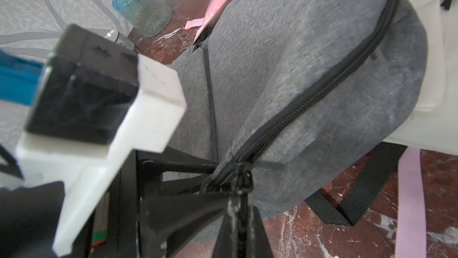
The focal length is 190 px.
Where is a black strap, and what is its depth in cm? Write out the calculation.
Location: (346, 214)
Opposite edges: (320, 219), (398, 160)
Size in the image = sqrt((398 - 320)^2 + (219 - 160)^2) = 98 px
True size ≈ 11.3 cm
Depth = focal length * true size / size in the image = 190 * 11.3 / 98 = 21.9 cm
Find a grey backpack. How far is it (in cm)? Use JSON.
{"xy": [300, 69], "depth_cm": 10.5}
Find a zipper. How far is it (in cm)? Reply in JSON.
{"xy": [346, 66], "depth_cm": 9.7}
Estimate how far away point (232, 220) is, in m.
0.081
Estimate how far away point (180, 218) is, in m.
0.114
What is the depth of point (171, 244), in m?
0.137
